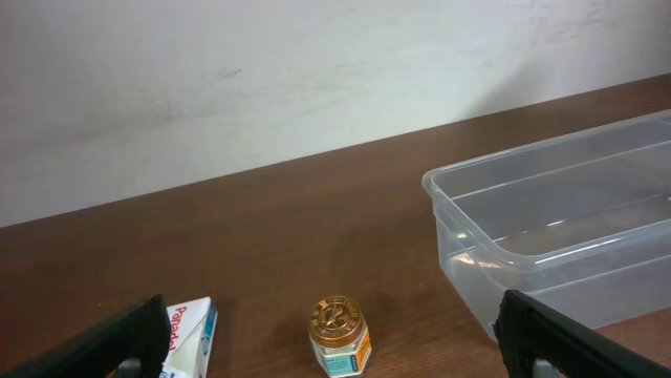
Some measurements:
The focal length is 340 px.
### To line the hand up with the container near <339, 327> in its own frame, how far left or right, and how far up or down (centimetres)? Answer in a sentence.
To center the container near <339, 327> on the tool axis, the gripper moves 0.2 cm right and 11.7 cm down.

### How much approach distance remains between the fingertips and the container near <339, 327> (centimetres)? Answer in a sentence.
In the gripper's forward direction, the gap from the tips to the container near <339, 327> measures 9.9 cm.

